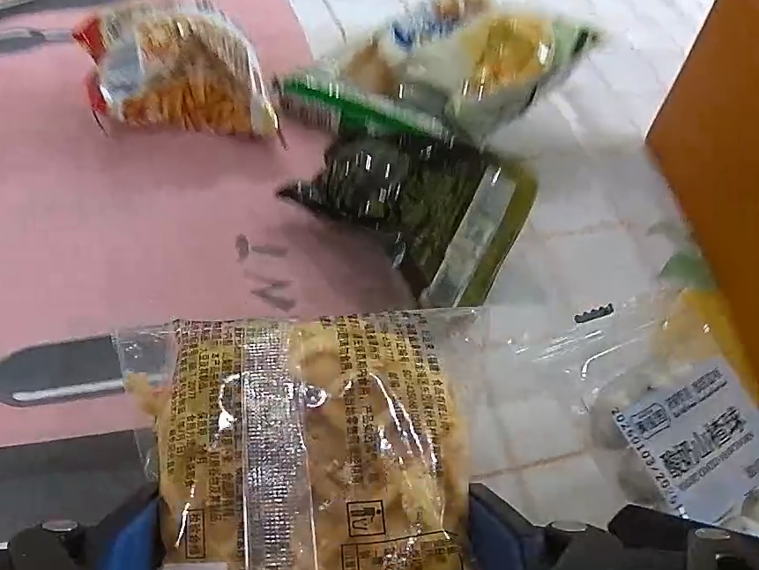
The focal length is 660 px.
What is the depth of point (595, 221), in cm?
28.3
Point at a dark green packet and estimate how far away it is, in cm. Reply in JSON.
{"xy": [451, 206], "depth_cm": 24.9}
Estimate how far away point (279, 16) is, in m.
0.345
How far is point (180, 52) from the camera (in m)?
0.243
